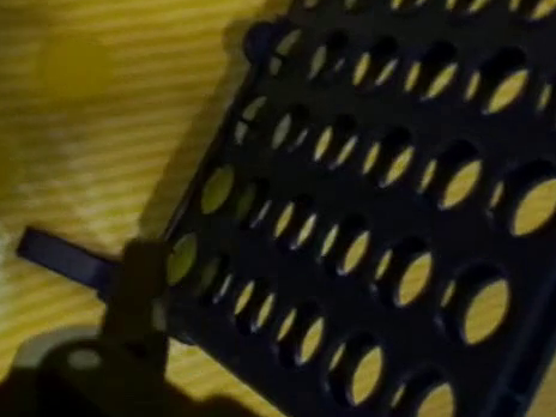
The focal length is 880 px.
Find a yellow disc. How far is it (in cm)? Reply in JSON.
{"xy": [72, 58], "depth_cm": 40.6}
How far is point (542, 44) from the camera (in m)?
0.28
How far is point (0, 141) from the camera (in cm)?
39.6
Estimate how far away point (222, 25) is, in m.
0.43
